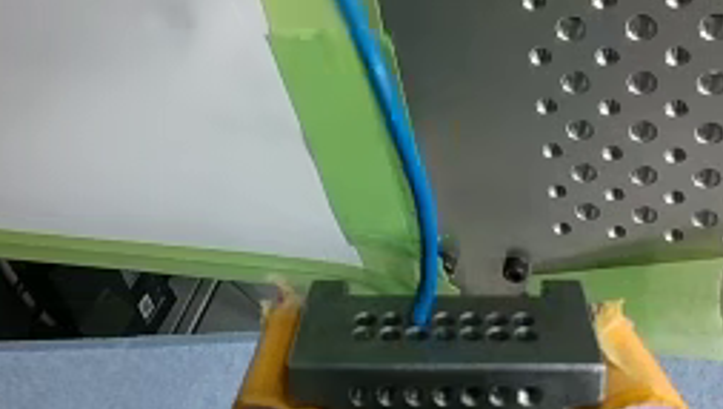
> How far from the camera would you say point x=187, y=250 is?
418 mm.
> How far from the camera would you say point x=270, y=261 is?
405 mm.
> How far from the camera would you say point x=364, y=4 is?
269 mm.
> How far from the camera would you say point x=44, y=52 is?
342 mm.
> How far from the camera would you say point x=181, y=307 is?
996 mm.
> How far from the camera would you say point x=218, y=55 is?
306 mm.
